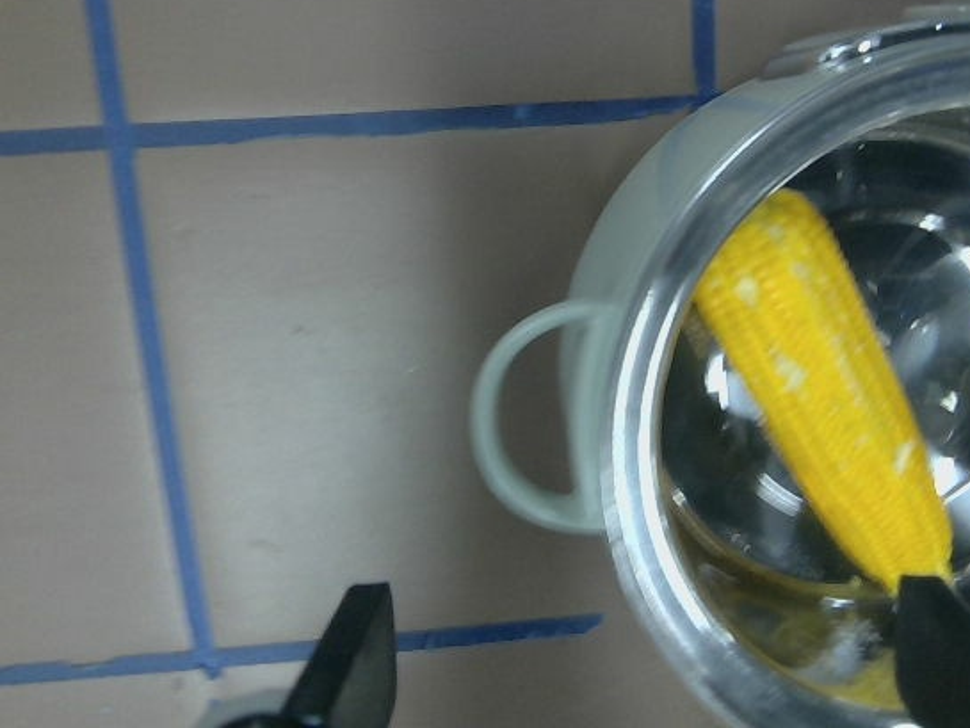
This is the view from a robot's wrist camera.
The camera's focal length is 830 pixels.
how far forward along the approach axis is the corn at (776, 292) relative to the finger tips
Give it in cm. Around 16.0 centimeters
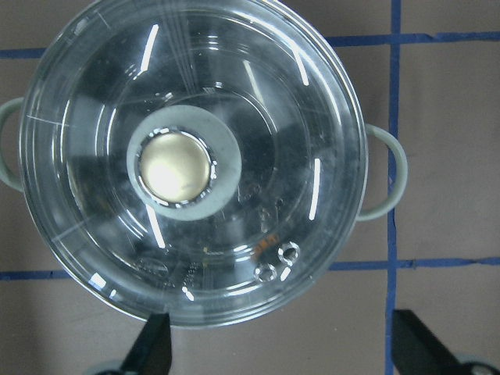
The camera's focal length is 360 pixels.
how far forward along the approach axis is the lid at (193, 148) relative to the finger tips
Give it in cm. Around 3.9 centimeters
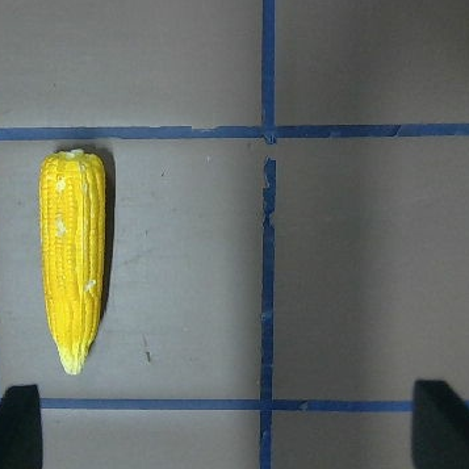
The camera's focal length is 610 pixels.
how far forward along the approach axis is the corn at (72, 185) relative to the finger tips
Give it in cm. Around 30.9 centimeters
